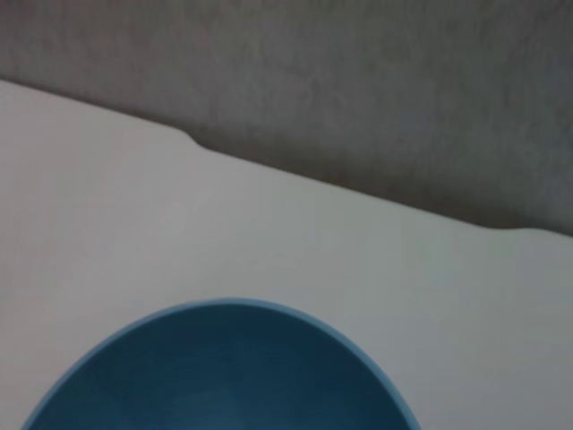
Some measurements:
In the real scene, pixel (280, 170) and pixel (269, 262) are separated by 19.6 centimetres, point to point.
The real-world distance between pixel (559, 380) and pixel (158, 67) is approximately 50.7 centimetres.
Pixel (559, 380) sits 39.1 centimetres from the camera.
